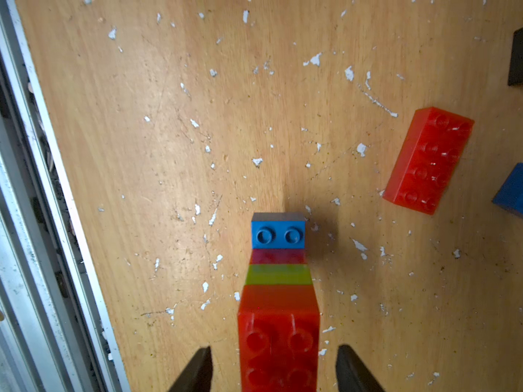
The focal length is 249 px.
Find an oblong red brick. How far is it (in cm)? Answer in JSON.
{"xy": [278, 344], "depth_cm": 9.2}
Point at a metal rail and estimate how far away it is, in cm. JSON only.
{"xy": [23, 192], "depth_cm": 20.9}
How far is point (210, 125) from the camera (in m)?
0.18
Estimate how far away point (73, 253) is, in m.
0.24
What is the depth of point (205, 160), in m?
0.19
